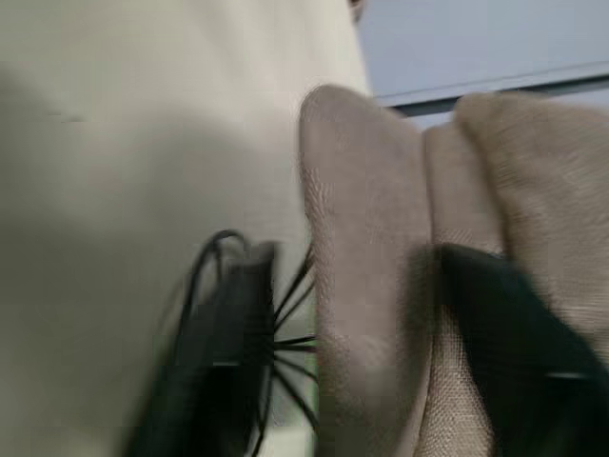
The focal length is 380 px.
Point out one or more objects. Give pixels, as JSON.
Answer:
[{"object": "black wire globe hat stand", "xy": [286, 319]}]

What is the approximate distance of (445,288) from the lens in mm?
98

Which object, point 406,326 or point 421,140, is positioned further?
point 421,140

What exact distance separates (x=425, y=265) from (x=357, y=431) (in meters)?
0.046

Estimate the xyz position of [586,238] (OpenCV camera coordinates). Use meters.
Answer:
(0.073, 0.003, 0.094)

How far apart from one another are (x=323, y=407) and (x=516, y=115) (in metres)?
0.106

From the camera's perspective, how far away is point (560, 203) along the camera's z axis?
98mm

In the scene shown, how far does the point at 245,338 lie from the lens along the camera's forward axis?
6.5 centimetres

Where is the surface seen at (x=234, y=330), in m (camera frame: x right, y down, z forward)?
(-0.011, 0.018, 0.065)

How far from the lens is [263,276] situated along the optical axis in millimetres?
80

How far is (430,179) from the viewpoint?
119 mm

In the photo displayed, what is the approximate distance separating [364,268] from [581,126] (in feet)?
0.260

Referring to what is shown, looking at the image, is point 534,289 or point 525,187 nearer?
point 534,289

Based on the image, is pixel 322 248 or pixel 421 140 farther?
pixel 421 140

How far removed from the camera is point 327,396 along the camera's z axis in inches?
3.04

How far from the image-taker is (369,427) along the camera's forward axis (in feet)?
0.262

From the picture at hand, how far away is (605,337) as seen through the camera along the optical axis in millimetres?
87
